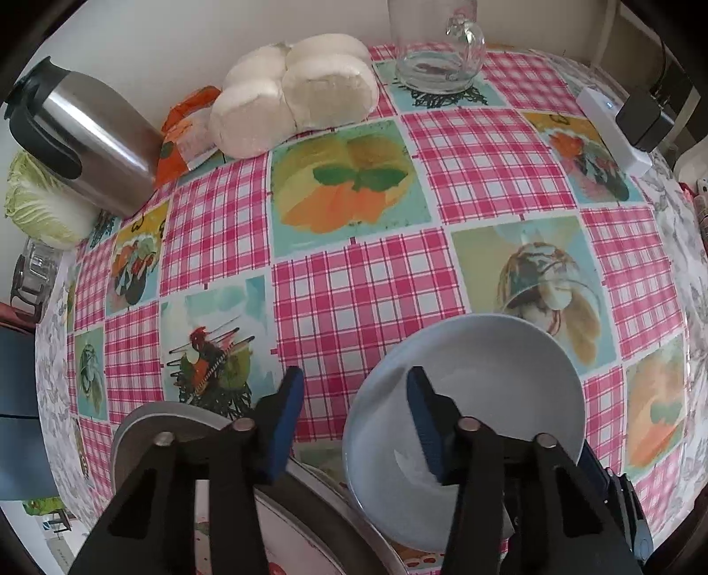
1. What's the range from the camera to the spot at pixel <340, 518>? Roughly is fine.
3in
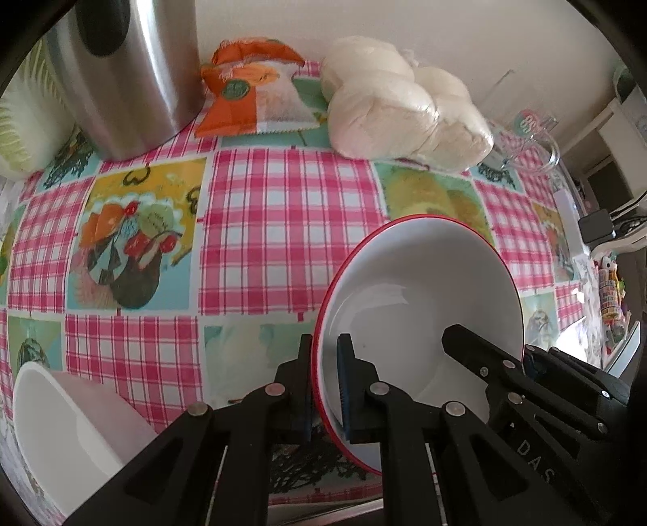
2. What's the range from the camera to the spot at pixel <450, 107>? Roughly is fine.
5in
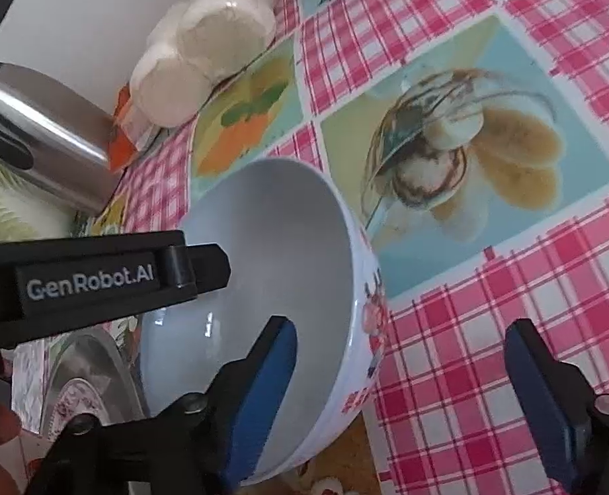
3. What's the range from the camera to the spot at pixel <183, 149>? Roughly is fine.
13in
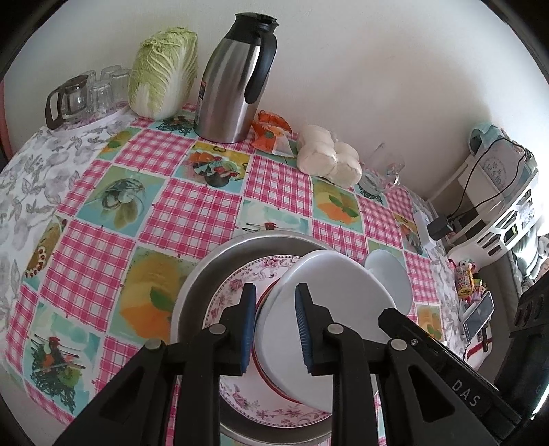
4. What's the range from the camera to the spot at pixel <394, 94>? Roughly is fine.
16in
